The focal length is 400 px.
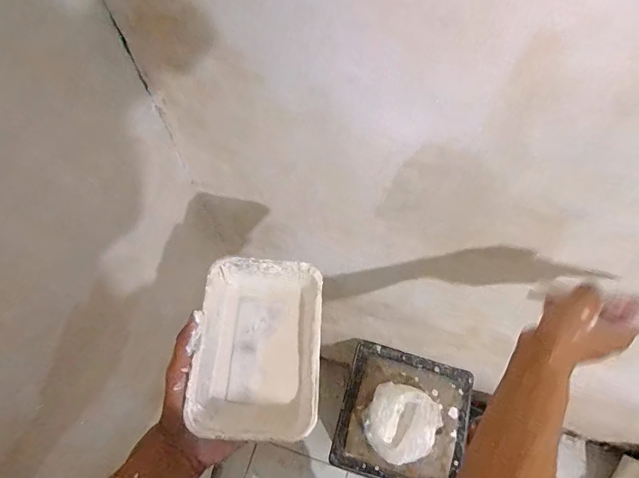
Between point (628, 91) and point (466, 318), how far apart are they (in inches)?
22.57

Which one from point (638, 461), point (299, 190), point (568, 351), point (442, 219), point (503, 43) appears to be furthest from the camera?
point (638, 461)

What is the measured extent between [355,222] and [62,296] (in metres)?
0.383

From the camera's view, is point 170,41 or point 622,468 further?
point 622,468

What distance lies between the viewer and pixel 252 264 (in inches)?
16.54

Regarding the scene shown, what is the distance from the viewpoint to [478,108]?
37.0cm

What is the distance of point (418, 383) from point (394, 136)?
713 millimetres

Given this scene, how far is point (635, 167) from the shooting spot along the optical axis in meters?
0.366

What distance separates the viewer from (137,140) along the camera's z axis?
0.478 meters

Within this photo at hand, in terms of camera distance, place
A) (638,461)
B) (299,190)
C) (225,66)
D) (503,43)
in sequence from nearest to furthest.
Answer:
(503,43) → (225,66) → (299,190) → (638,461)

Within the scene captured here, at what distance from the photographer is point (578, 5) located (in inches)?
10.86

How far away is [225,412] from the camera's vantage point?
384 millimetres

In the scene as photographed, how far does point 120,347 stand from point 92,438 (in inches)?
5.14

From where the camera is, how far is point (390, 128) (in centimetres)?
42.6

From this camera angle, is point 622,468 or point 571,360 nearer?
point 571,360

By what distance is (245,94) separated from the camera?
0.454 m

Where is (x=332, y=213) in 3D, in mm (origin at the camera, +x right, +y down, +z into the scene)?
(19, -39, 602)

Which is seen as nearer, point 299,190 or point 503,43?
point 503,43

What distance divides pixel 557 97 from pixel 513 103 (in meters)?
0.033

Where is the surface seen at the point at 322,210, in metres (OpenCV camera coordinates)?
(0.004, -0.043, 0.606)

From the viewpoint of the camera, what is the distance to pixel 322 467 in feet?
3.949

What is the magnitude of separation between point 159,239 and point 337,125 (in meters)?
0.318

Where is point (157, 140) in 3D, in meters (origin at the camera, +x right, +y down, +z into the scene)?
(-0.209, -0.127, 0.515)
